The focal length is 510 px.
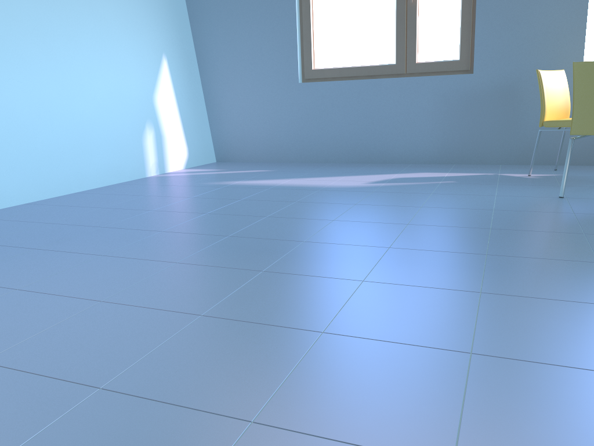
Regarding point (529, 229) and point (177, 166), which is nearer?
point (529, 229)

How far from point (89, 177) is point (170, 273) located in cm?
221

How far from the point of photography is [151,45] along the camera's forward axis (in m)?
4.30

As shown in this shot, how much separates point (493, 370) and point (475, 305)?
353 millimetres

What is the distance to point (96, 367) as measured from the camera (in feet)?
3.79

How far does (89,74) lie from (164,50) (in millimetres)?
987

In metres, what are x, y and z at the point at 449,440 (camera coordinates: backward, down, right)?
(-0.87, 0.37, 0.26)

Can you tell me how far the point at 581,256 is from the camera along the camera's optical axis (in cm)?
179

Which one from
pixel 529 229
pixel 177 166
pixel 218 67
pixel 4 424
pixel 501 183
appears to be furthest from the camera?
pixel 218 67

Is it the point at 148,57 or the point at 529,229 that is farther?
the point at 148,57

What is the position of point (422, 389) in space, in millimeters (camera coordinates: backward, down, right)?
(-1021, 330, 249)

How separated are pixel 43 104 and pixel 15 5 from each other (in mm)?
595

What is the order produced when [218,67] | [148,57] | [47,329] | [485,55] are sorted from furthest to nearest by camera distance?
[218,67] > [148,57] > [485,55] > [47,329]

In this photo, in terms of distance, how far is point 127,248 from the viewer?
2.11 m

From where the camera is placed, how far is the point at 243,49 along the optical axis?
4711 mm

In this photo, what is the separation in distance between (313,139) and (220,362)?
3.67m

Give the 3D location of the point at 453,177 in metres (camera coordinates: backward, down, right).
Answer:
(-3.59, -0.32, 1.09)

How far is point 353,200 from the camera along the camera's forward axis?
2932 millimetres

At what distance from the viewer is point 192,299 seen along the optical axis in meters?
1.54

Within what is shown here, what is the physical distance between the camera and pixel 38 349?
1253 millimetres

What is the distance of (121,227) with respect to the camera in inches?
98.1

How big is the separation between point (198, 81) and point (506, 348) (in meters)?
4.33

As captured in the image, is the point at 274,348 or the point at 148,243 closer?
the point at 274,348
